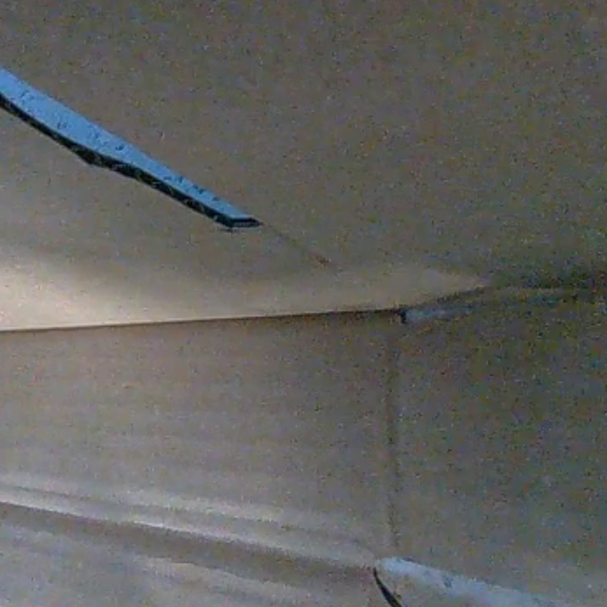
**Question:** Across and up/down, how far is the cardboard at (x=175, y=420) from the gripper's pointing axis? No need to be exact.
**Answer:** Go 3 cm to the left and 4 cm down.

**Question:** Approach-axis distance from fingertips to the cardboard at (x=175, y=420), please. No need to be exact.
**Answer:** About 6 cm.

